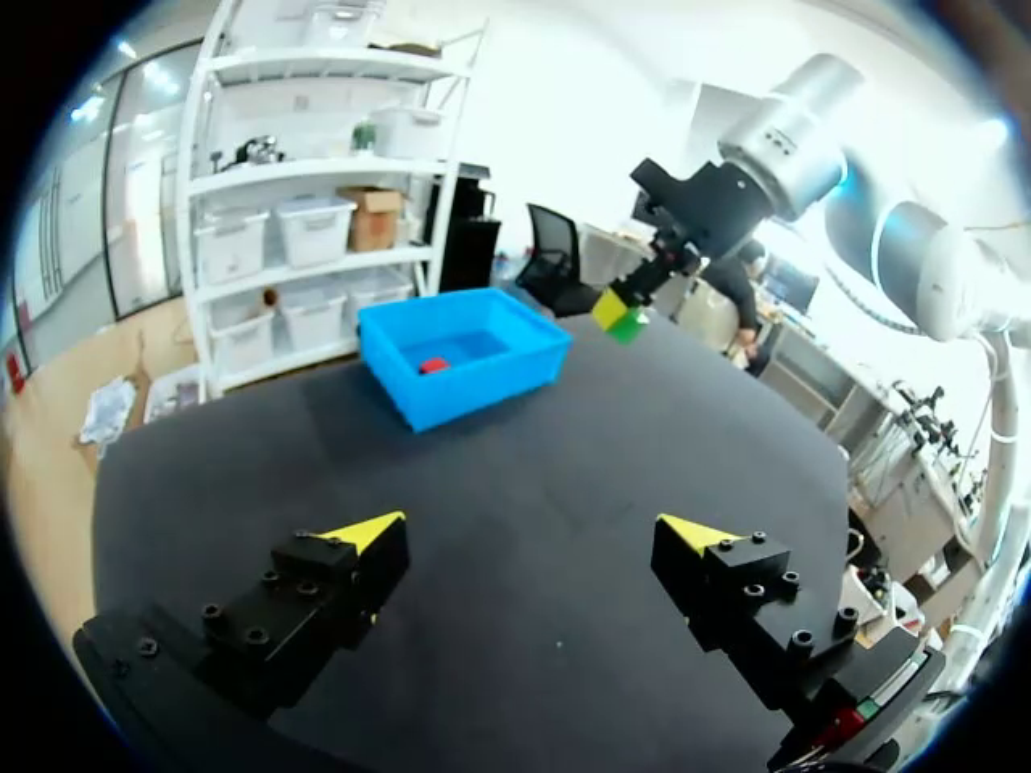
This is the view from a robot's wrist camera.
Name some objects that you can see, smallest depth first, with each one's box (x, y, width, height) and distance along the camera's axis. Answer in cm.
blue plastic bin: [359, 288, 213, 144]; 39.6 cm
white metal shelf: [195, 246, 238, 57]; 94.5 cm
clear plastic storage box: [275, 196, 81, 71]; 95.2 cm
clear plastic storage box: [371, 106, 75, 53]; 96.8 cm
cardboard box: [337, 187, 66, 66]; 115.4 cm
clear plastic storage box: [279, 277, 67, 74]; 117.4 cm
white metal shelf: [216, 319, 143, 72]; 118.6 cm
clear plastic storage box: [343, 267, 71, 63]; 140.2 cm
black office chair: [516, 205, 85, 112]; 175.2 cm
computer monitor: [762, 256, 58, 58]; 208.8 cm

